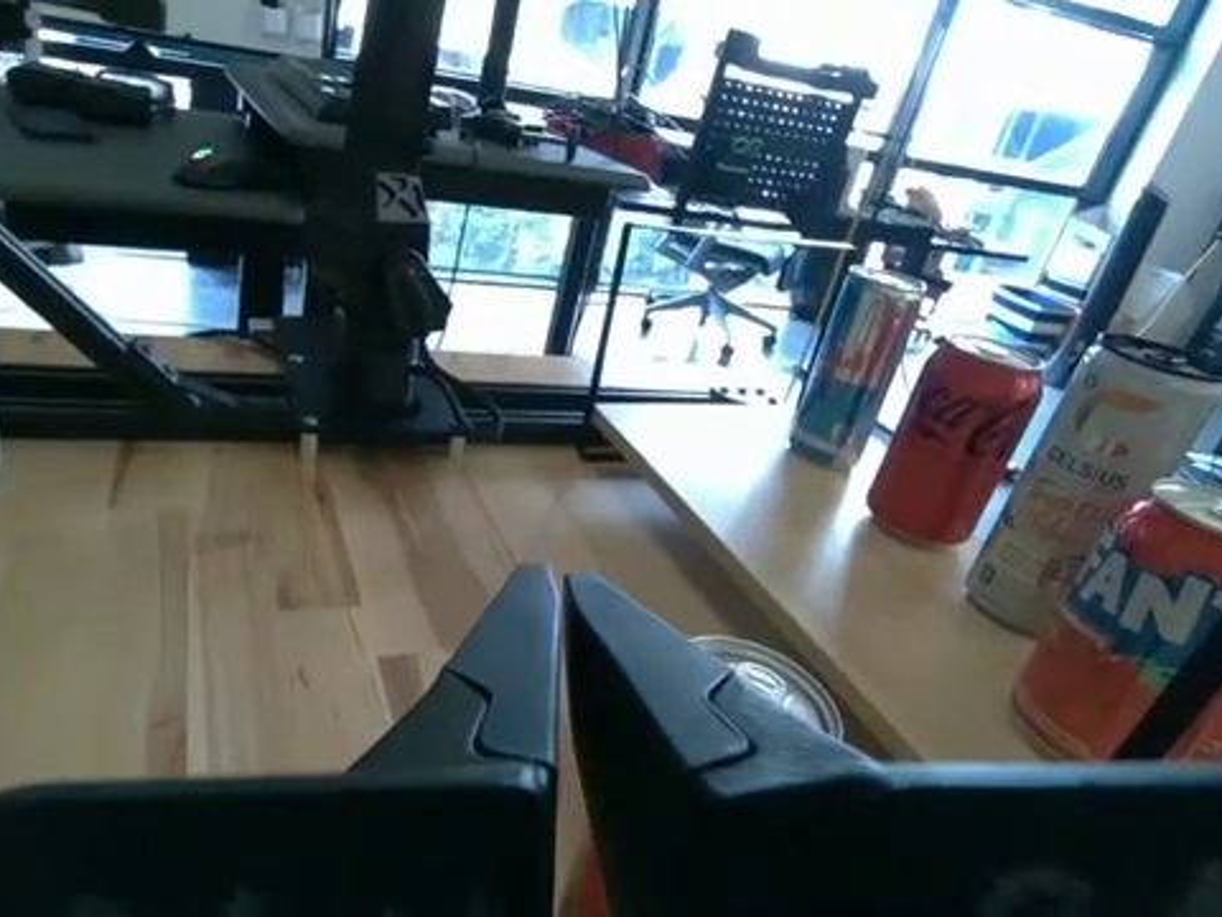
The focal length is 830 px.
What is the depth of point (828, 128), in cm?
228.8
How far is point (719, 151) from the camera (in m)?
2.22
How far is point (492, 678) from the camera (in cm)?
7.1
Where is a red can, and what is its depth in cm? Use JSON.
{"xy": [978, 390], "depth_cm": 46.4}
